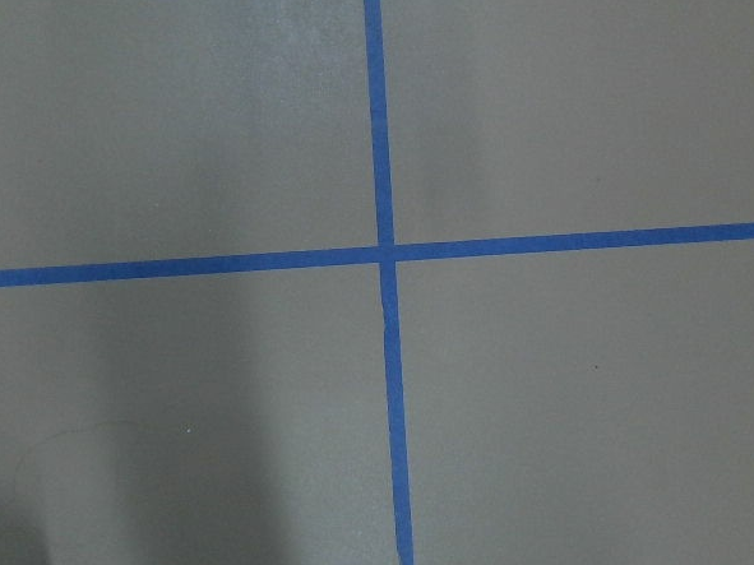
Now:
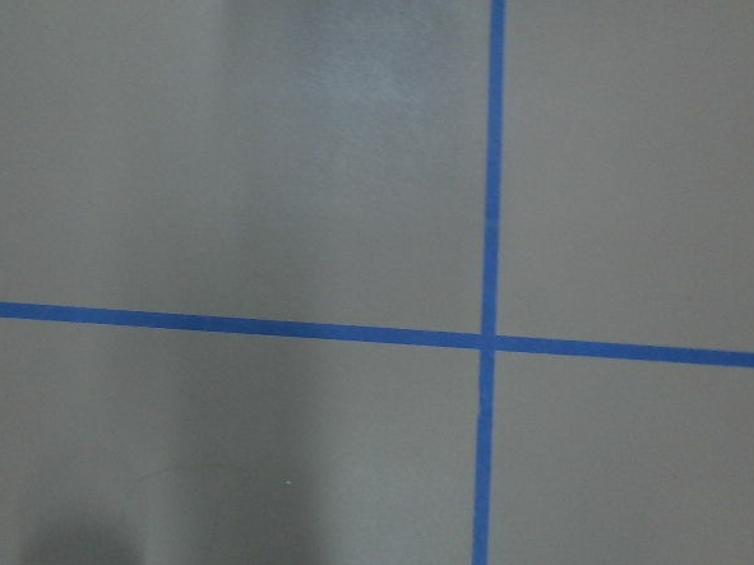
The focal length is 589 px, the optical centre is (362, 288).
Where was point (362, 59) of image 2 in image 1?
out of view
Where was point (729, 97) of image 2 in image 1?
out of view
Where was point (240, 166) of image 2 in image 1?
out of view
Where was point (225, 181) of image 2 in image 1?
out of view
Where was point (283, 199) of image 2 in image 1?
[54, 132]
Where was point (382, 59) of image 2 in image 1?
out of view
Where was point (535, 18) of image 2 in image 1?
out of view
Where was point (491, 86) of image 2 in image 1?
out of view
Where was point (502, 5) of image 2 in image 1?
out of view
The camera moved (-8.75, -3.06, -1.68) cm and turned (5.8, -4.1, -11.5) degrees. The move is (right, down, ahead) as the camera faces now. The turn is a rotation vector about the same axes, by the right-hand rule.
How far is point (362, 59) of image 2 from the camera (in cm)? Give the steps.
Same point in image 1: out of view, so can't triangulate
Estimated depth ≈ 39.5 cm
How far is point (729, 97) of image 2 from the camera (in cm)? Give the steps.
Same point in image 1: out of view, so can't triangulate
Estimated depth ≈ 39.0 cm
